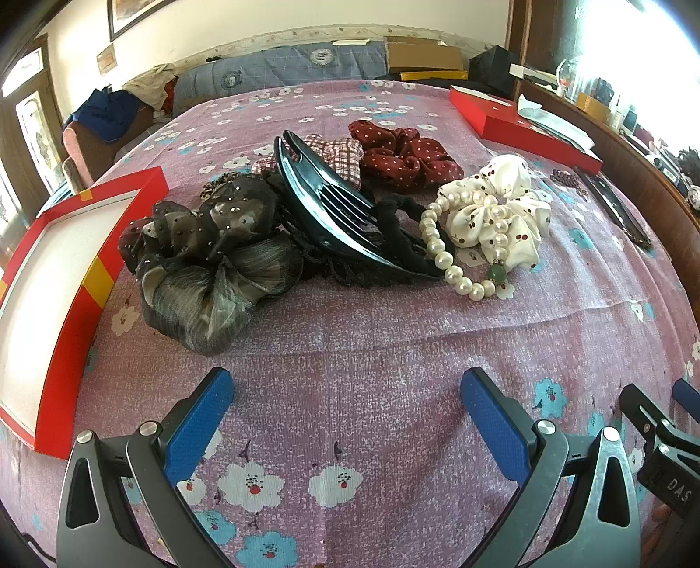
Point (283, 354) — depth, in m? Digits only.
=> 0.112
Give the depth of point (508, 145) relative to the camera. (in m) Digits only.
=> 0.282
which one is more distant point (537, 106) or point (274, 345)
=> point (537, 106)
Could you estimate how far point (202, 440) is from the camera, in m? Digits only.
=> 0.071
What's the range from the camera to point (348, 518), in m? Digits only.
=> 0.072
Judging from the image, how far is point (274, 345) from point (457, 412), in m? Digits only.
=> 0.084
